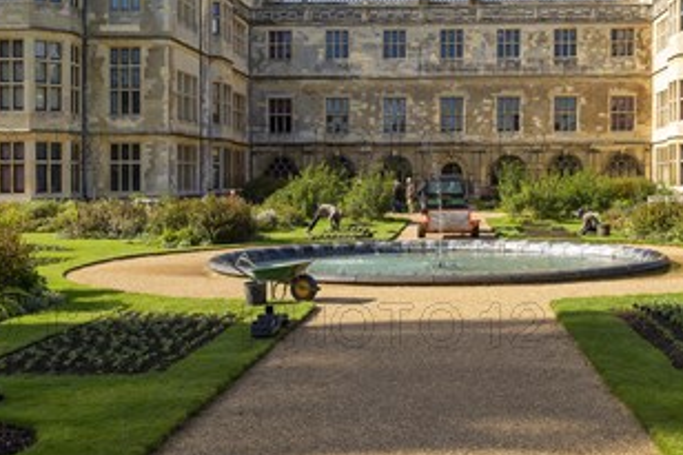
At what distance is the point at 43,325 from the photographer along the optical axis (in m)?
12.5

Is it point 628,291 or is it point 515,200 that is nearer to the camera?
point 628,291

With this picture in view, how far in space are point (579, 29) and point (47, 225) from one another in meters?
26.4

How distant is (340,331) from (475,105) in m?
33.4

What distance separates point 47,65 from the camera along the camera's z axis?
32599 millimetres

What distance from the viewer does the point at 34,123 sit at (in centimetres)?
3224

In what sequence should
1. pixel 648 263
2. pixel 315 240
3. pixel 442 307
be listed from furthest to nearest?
1. pixel 315 240
2. pixel 648 263
3. pixel 442 307

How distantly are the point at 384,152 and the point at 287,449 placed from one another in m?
38.0

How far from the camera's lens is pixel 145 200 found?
31558 mm

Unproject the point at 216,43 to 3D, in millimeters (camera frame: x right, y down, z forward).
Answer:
(-5281, -7901, 39344)

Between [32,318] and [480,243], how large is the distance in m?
11.5

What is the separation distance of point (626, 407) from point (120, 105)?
29.0 m

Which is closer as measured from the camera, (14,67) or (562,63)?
(14,67)

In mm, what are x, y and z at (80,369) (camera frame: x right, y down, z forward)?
(-2676, 1472, 9820)

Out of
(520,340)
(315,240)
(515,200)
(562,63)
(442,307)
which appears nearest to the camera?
(520,340)

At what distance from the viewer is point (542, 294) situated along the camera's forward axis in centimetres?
1461

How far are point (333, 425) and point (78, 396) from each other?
8.45 ft

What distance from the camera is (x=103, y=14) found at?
3395cm

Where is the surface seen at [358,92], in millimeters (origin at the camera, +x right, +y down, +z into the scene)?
(871, -6721, 44703)

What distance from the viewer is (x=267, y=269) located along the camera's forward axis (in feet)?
44.2

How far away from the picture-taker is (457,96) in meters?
43.9

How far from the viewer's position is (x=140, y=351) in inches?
412

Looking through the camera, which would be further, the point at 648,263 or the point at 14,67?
the point at 14,67
